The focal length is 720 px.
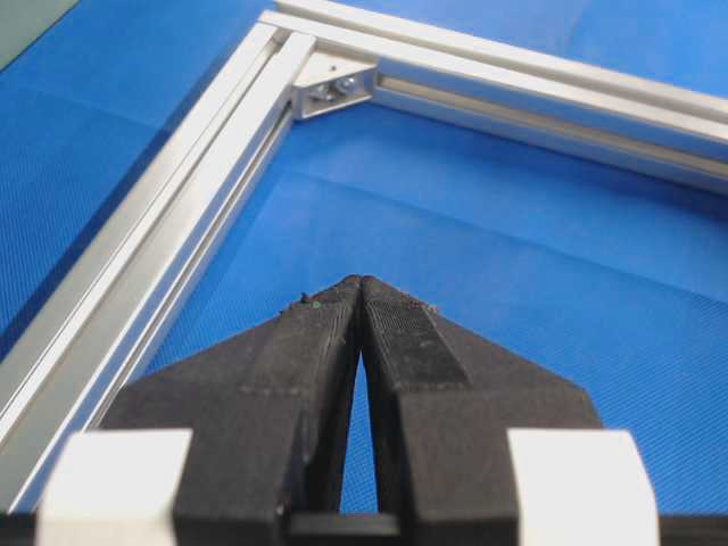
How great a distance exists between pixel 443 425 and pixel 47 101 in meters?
0.315

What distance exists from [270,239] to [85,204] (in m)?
0.077

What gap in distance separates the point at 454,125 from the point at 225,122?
10.7 centimetres

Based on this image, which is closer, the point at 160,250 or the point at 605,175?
the point at 160,250

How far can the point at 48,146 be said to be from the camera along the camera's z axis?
314mm

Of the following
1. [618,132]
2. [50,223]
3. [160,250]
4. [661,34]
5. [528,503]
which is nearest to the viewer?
[528,503]

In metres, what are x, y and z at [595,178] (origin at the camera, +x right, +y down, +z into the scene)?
(0.110, -0.041, 0.324)

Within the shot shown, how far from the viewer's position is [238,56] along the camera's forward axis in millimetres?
331

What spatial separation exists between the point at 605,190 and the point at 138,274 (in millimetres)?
202

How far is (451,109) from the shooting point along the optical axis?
33.3cm

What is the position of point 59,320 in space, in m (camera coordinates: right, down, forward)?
(-0.094, 0.017, 0.234)

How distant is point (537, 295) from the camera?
279mm

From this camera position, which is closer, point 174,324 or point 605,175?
point 174,324

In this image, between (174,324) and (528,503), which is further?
(174,324)

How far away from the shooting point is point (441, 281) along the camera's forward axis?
28.0cm

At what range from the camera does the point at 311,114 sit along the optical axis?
1.083ft

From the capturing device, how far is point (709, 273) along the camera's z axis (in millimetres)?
292

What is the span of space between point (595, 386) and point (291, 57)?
0.628ft

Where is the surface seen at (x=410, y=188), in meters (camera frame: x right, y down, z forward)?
(0.026, -0.035, 0.312)

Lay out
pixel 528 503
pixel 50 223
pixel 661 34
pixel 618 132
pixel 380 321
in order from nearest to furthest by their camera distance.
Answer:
pixel 528 503 → pixel 380 321 → pixel 50 223 → pixel 618 132 → pixel 661 34

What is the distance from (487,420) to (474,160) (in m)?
0.265

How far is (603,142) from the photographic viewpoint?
321 mm

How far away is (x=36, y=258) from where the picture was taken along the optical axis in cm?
27.5
